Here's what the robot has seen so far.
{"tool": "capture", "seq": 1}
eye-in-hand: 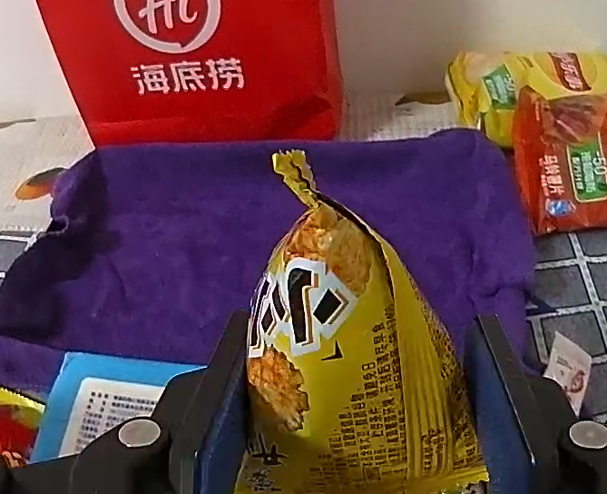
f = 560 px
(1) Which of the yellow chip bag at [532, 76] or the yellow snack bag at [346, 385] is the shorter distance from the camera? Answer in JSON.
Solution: {"value": "yellow snack bag"}
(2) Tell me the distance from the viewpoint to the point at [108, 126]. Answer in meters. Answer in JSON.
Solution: {"value_m": 0.461}
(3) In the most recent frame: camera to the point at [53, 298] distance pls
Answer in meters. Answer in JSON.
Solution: {"value_m": 0.373}
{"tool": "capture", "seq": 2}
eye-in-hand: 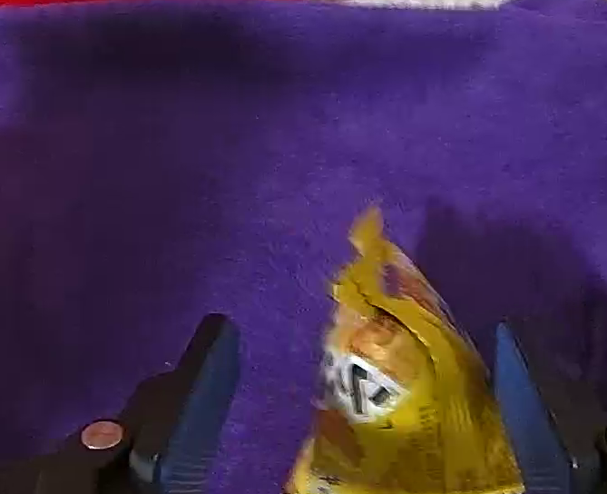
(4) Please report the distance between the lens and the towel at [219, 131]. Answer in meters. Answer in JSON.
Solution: {"value_m": 0.192}
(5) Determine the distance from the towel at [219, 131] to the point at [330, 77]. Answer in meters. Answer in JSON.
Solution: {"value_m": 0.044}
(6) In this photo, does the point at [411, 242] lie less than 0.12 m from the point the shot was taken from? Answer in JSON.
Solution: {"value": false}
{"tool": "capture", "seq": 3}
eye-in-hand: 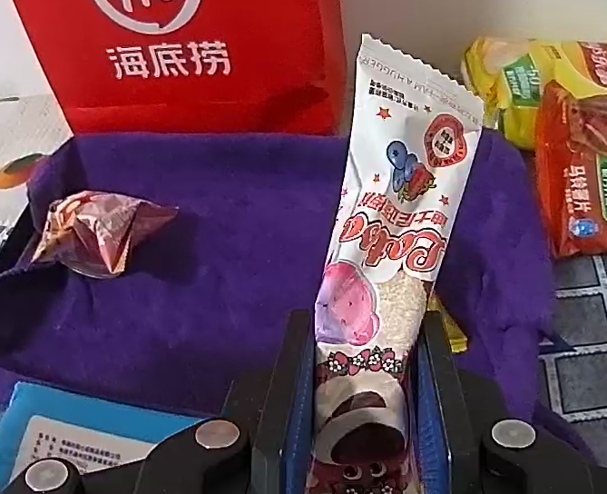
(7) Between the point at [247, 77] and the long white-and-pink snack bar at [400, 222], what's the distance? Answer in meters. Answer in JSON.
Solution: {"value_m": 0.277}
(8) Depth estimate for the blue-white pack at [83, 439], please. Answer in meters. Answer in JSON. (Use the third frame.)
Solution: {"value_m": 0.221}
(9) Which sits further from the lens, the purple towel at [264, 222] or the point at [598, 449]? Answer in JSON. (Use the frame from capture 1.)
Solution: {"value": "purple towel at [264, 222]"}
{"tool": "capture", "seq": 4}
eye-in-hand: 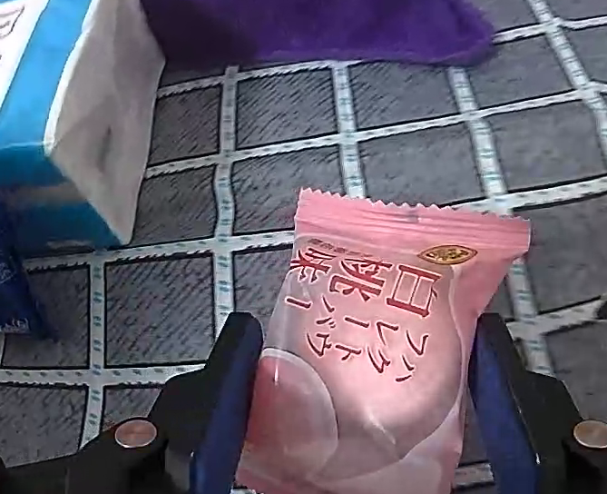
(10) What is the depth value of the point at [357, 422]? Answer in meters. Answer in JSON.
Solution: {"value_m": 0.102}
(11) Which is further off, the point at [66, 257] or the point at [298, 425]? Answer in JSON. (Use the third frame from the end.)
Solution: {"value": "point at [66, 257]"}
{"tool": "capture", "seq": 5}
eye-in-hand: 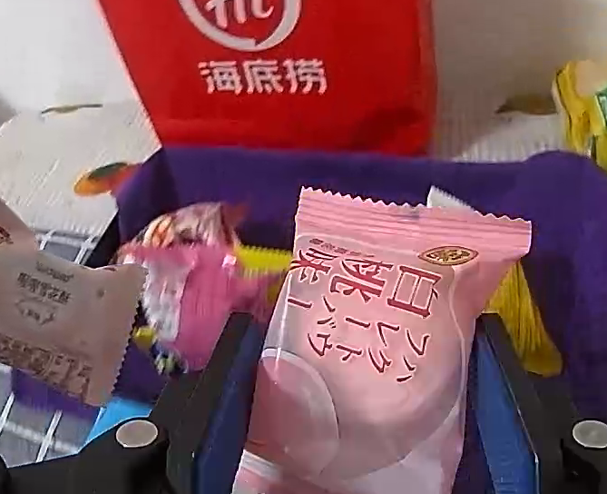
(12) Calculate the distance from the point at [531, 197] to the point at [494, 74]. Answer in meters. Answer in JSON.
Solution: {"value_m": 0.166}
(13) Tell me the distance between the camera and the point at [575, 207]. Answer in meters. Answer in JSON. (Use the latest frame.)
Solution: {"value_m": 0.318}
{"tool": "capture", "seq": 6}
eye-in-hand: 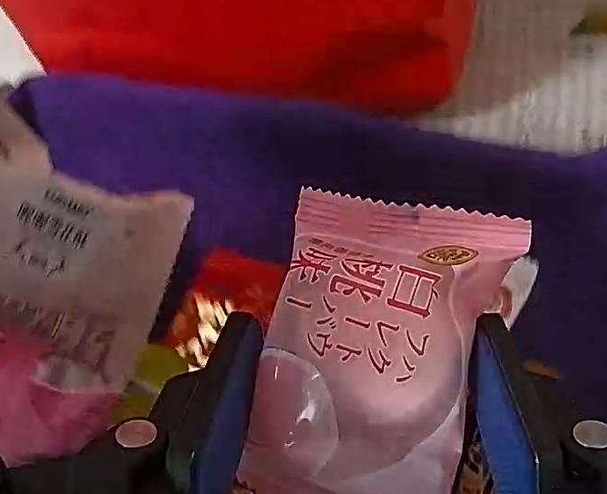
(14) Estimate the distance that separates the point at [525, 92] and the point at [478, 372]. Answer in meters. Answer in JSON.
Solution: {"value_m": 0.175}
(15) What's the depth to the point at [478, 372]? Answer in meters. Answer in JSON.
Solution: {"value_m": 0.102}
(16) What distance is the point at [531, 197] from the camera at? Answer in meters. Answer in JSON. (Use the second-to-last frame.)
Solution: {"value_m": 0.336}
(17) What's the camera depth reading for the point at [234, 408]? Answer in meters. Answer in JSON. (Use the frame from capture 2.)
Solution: {"value_m": 0.158}
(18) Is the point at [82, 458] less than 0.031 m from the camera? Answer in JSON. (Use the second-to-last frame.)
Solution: {"value": false}
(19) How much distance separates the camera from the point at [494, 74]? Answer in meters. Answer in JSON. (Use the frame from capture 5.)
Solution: {"value_m": 0.450}
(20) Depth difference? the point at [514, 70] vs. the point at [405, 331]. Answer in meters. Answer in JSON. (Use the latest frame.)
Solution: {"value_m": 0.136}
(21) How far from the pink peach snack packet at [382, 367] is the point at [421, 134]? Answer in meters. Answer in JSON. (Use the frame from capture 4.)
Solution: {"value_m": 0.098}
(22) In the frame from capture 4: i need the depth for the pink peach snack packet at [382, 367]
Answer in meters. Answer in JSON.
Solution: {"value_m": 0.104}
